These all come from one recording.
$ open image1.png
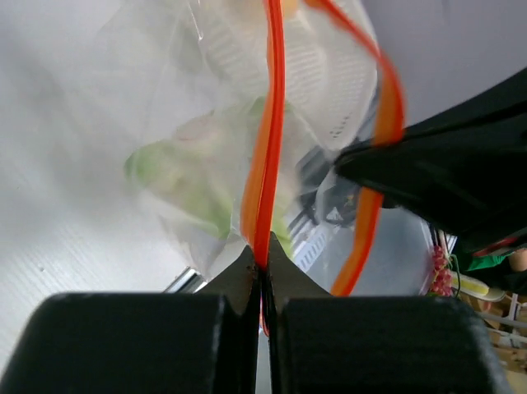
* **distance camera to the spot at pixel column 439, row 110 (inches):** 27.7
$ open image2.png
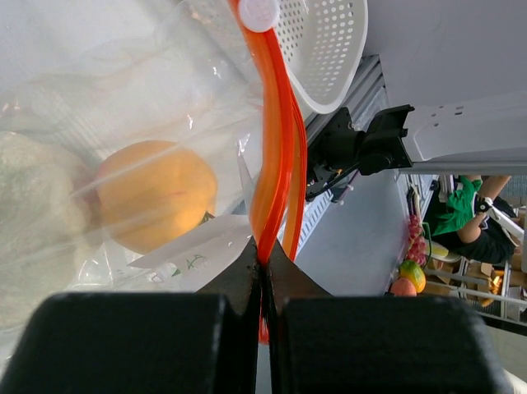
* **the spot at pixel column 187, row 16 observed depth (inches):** 13.2
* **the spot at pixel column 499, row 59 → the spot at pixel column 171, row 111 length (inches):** 24.3
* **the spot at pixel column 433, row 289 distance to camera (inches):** 163.9
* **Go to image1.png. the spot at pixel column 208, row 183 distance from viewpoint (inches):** 15.4
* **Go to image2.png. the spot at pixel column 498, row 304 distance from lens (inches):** 157.9
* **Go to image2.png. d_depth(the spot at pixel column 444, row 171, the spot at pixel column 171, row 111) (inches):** 18.3
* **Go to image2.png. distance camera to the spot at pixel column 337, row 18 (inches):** 19.0
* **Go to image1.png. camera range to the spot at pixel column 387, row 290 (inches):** 28.5
